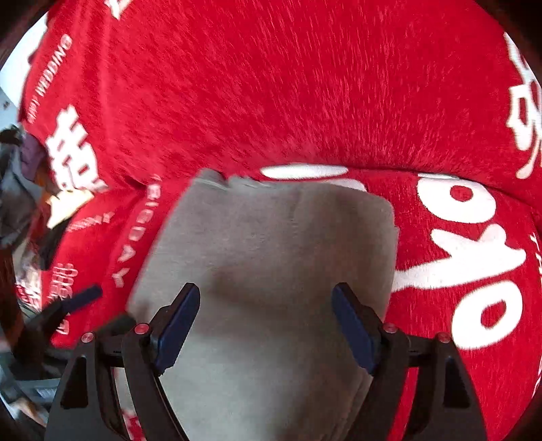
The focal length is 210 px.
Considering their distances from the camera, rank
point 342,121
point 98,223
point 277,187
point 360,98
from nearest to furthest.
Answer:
point 360,98
point 342,121
point 277,187
point 98,223

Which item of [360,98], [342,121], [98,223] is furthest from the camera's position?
[98,223]

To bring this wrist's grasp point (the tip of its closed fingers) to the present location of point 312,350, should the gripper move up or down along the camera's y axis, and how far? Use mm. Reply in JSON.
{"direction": "down", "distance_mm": 38}

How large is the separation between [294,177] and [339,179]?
5.3cm

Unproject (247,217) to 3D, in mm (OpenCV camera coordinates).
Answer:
(-18, -13, 199)

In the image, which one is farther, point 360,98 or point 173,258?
point 173,258

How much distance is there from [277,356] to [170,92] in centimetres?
25.5

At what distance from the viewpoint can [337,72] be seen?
11.9 centimetres

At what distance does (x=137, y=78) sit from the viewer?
158mm

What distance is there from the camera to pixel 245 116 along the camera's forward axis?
17.8 cm

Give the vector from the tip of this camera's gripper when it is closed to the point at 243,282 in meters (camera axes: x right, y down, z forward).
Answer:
(-0.019, 0.002, 0.027)

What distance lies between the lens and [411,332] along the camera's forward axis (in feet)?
0.395

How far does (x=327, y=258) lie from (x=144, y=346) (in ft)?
0.416

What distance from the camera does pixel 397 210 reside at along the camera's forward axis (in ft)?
0.571

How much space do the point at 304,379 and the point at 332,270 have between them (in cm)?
7.7

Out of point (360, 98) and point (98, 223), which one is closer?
point (360, 98)

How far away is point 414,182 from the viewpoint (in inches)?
6.85

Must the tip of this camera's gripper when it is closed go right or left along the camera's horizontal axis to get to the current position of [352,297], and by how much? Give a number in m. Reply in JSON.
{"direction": "right", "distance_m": 0.043}

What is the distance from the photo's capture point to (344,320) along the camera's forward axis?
9.3 cm

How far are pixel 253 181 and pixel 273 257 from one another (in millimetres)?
108

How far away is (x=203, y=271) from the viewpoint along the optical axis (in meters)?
0.169

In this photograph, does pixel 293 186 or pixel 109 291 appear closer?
pixel 293 186

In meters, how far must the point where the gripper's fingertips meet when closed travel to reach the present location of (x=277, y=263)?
0.032

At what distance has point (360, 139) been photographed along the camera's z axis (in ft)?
0.546

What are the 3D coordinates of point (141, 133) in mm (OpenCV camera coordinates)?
(-167, -132, 221)

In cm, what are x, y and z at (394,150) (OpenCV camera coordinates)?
(12.4, -7.8, 16.3)
